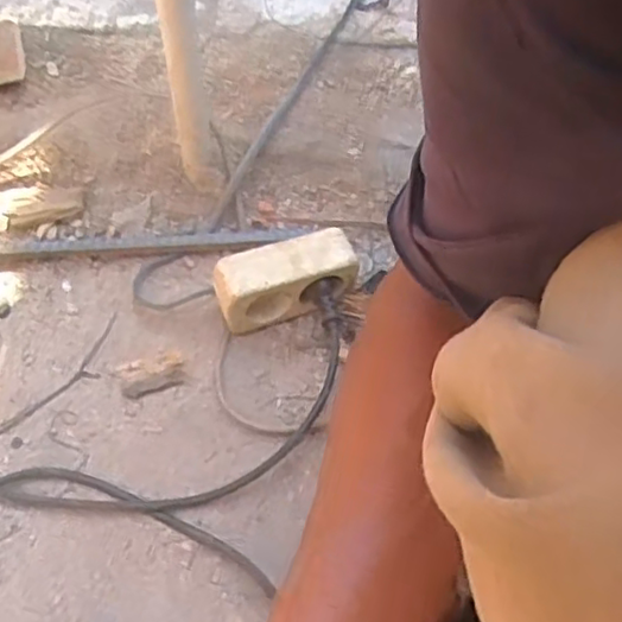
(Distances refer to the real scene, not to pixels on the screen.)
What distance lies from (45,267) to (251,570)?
0.954 ft

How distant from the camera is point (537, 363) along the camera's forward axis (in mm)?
155

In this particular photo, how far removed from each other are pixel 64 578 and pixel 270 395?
0.187 meters

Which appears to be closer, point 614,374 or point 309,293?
point 614,374

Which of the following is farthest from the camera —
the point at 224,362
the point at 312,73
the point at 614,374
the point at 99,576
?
the point at 312,73

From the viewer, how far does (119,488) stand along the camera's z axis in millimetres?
531

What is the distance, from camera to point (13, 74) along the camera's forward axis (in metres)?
0.634

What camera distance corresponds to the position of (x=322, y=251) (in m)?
0.571

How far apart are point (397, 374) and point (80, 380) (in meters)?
0.306

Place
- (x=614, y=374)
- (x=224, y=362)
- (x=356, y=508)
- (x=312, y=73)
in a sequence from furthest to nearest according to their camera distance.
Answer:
(x=312, y=73)
(x=224, y=362)
(x=356, y=508)
(x=614, y=374)

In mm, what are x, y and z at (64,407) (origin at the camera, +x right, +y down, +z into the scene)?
(-182, 71, 559)

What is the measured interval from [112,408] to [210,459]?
8.5cm

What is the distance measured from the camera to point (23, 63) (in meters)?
0.637

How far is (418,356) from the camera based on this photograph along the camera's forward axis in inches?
13.78

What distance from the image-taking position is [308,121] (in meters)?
0.646

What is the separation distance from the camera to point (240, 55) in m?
0.657

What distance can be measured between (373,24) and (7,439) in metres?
0.461

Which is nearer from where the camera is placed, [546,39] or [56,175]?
[546,39]

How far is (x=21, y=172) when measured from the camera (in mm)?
635

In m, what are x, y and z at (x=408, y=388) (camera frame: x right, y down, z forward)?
(0.044, 0.035, 0.350)

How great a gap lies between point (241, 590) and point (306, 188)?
32.1 cm

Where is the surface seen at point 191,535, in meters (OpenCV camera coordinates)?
(-0.080, 0.151, 0.517)

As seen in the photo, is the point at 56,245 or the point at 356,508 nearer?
the point at 356,508
